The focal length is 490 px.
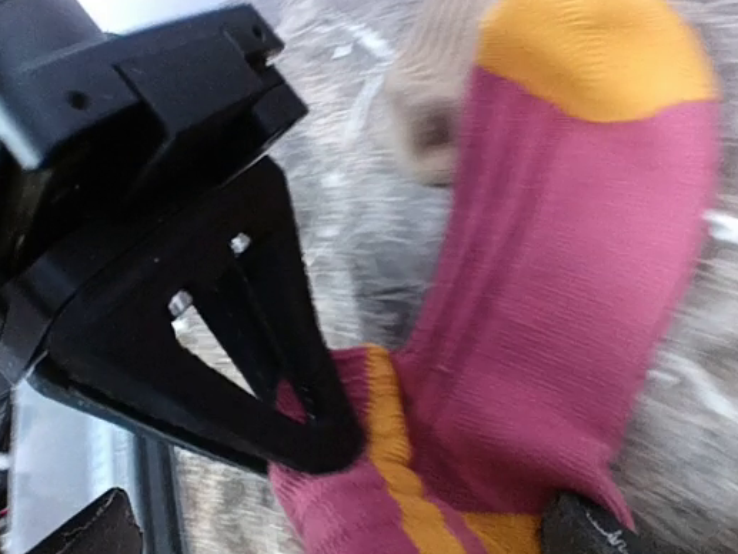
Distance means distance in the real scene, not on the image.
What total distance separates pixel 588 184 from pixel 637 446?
58mm

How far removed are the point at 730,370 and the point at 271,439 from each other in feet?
0.32

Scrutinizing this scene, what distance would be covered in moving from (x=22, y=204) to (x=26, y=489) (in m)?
0.56

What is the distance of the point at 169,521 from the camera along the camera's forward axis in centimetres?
20.2

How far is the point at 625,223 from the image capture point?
9.5 centimetres

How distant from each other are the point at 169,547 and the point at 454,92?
230 mm

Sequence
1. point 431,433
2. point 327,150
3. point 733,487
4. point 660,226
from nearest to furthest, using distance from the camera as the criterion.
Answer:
point 733,487
point 660,226
point 431,433
point 327,150

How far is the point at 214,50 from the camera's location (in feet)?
0.26

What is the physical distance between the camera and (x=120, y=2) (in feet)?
1.54

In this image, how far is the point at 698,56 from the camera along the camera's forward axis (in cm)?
8.9

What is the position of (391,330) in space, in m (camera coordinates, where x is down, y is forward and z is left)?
(0.017, 0.154, -0.007)

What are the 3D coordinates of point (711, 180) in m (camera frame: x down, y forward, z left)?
(-0.021, 0.087, -0.075)

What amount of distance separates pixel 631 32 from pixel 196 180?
103 mm

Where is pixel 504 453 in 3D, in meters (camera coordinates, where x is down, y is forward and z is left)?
(0.039, 0.102, -0.031)

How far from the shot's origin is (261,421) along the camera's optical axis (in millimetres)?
98

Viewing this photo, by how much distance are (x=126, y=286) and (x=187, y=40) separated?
0.146 feet

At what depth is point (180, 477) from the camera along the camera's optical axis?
0.680 ft

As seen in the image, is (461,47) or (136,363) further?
(461,47)

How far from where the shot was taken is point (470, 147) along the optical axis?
12.6 cm

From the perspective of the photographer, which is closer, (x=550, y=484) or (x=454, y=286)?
(x=550, y=484)

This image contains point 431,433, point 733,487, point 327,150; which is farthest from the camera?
point 327,150

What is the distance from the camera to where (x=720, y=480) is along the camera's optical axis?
0.07 meters

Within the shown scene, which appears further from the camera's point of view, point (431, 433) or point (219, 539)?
point (219, 539)
